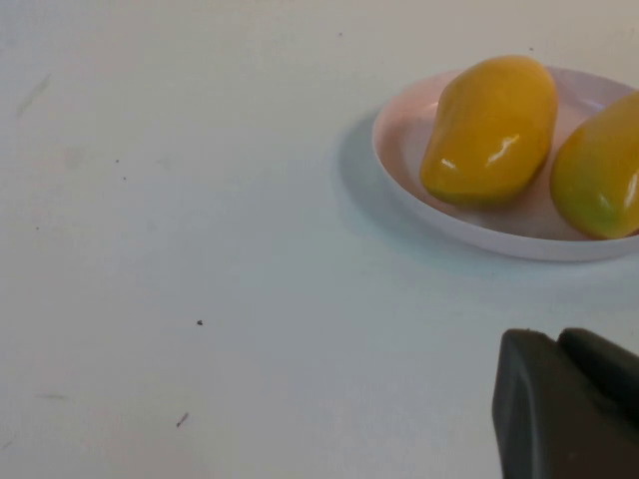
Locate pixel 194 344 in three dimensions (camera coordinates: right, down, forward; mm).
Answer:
(-56, 42, 277)

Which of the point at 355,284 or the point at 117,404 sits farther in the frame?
the point at 355,284

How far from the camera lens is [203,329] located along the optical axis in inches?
11.15

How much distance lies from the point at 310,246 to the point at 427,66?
22.3 cm

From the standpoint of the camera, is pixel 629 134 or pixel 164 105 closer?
pixel 629 134

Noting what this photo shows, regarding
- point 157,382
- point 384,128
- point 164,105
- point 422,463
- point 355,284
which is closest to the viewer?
point 422,463

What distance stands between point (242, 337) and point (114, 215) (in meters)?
0.12

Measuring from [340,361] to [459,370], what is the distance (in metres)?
0.05

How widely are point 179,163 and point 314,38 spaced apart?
19.9 centimetres

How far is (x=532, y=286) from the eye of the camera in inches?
11.65

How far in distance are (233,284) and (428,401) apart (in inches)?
4.43

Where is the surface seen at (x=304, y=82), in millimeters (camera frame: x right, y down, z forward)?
(-9, -129, 458)

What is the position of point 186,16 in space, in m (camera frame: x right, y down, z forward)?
(-0.119, -0.217, 0.560)

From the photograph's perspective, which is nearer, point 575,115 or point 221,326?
point 221,326

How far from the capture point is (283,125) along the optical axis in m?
0.41

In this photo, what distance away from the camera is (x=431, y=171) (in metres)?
0.31

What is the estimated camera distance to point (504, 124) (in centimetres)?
30.2

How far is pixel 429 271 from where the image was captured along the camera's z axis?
1.004 feet

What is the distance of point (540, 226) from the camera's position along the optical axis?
1.061 ft

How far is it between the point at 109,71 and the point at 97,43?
0.06 m

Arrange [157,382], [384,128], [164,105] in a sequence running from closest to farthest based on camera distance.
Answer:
[157,382] → [384,128] → [164,105]

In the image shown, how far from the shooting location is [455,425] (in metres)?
0.24

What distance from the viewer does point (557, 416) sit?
8.0cm
